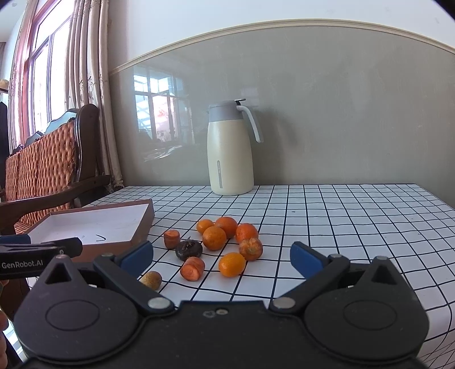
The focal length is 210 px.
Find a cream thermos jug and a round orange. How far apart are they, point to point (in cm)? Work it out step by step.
Cream thermos jug: at (229, 156), depth ≈ 57.9 cm
Round orange: at (233, 263), depth ≈ 26.6 cm
Gap in the image plane ≈ 19.2 cm
Depth gap = 57.9 − 26.6 = 31.3 cm
Straight-line distance = √(gap in the image plane² + depth gap²) = √(19.2² + 31.3²) = 36.7 cm
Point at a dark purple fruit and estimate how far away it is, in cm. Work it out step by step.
Position in the image: (187, 249)
Edge pixels: (175, 253), (201, 246)
Apparent span = √((201 − 175)² + (253 − 246)²) = 27 px
Actual span ≈ 4.2 cm
Depth = focal length × actual span / apparent span = 210 × 4.2 / 27 = 32.7 cm
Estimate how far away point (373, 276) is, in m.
0.06
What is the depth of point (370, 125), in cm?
53.7
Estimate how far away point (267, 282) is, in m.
0.25
